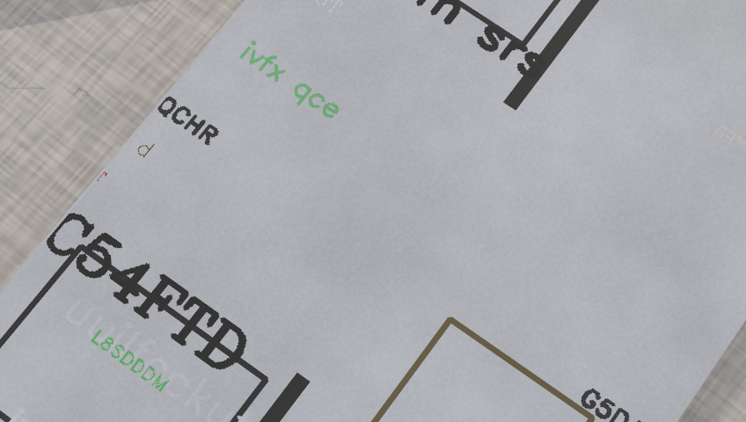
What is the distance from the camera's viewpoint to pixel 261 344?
394 mm

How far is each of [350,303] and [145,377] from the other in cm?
5.0

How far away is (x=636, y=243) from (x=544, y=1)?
6.7cm

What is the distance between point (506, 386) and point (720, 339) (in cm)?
5.2

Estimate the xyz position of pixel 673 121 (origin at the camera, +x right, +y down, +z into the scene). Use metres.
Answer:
(0.074, -0.022, 0.416)

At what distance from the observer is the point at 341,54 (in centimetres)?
42.0

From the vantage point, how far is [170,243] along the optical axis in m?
0.402

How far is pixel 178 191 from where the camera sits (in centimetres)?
40.6

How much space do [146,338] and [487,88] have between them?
4.06 inches

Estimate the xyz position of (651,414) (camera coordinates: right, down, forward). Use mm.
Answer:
(64, 47, 391)

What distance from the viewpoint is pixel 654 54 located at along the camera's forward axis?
422 mm

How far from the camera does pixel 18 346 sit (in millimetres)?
392

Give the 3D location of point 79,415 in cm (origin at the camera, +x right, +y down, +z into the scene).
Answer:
(-6.7, 4.7, 38.7)

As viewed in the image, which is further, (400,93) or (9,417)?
(400,93)

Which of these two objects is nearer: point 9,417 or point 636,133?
point 9,417

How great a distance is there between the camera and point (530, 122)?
0.415 m

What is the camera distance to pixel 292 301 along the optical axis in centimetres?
39.8

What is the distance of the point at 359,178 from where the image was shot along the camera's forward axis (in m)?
0.409

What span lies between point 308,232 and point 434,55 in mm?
56

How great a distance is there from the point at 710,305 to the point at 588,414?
4.0 cm
